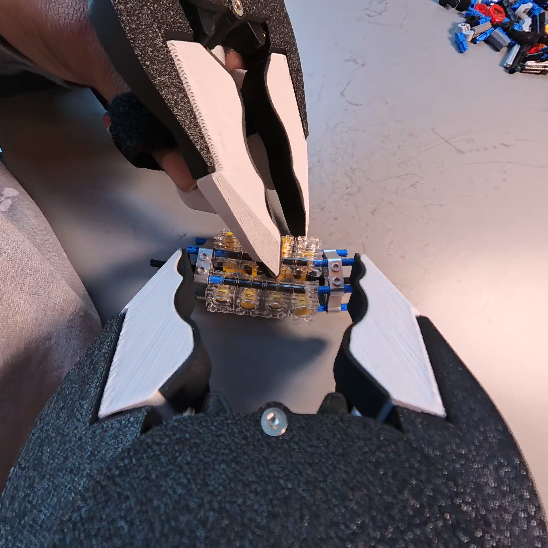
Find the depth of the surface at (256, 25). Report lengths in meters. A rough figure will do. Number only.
0.10
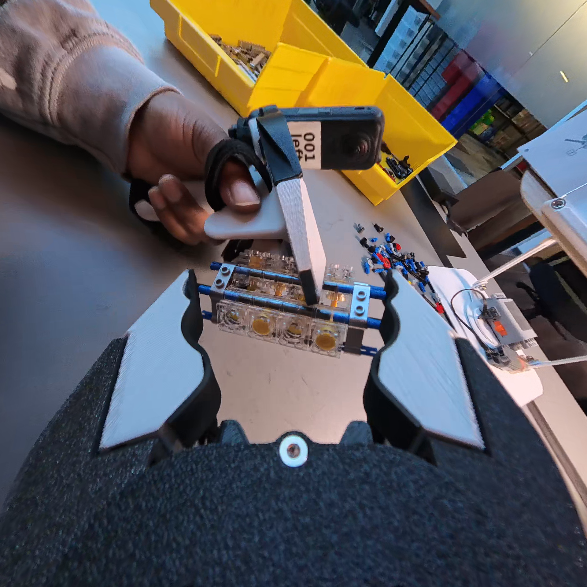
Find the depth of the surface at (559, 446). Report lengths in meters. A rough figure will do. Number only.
0.34
